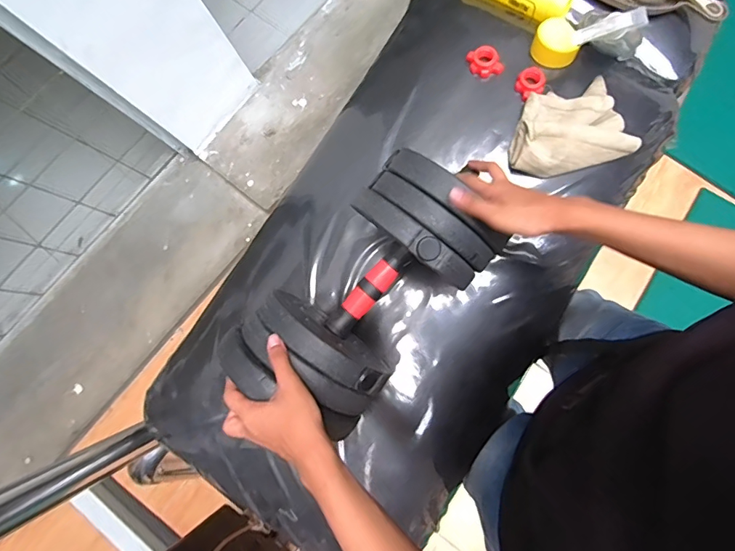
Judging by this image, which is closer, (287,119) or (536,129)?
(536,129)

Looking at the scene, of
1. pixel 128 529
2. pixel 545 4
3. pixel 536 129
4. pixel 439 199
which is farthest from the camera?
pixel 128 529

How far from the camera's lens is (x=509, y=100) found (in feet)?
2.094

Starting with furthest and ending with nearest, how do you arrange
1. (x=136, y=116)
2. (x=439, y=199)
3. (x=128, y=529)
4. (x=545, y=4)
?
(x=128, y=529)
(x=136, y=116)
(x=545, y=4)
(x=439, y=199)

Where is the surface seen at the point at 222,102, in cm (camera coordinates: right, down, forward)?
(-40.6, -49.6, 128.7)

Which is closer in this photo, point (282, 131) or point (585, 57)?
point (585, 57)

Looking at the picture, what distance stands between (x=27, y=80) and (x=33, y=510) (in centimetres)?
191.4

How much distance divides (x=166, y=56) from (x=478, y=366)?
3.199 ft

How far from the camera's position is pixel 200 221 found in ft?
4.443

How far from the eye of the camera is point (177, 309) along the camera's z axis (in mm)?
1318

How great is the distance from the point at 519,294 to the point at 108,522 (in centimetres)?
118.3

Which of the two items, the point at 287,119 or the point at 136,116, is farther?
the point at 287,119

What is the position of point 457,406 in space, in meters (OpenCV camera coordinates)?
(0.129, 0.180, 0.651)

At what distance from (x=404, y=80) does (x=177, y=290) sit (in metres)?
0.932

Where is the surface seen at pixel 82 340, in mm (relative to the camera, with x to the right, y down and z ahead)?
(-773, 169, 1346)

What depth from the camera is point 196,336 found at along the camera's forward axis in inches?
28.73

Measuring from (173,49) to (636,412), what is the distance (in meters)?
1.158

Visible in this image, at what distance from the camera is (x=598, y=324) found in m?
0.600

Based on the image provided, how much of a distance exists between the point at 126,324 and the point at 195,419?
769 mm

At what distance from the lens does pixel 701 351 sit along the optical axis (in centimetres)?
25.2

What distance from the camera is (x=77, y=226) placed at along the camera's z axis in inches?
55.59

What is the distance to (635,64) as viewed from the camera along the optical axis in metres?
0.658

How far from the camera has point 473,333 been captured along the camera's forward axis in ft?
2.016
